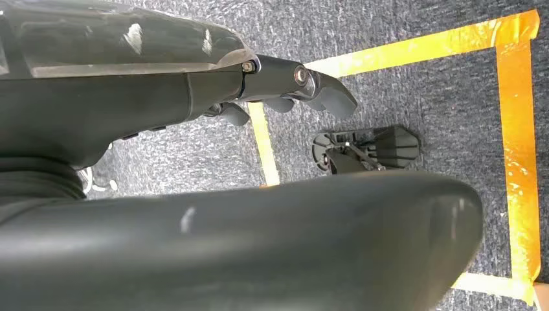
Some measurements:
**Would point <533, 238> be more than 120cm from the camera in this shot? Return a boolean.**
False

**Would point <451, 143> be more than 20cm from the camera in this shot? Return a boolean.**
True

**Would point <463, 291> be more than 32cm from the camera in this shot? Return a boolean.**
True

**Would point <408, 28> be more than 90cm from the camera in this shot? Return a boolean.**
False

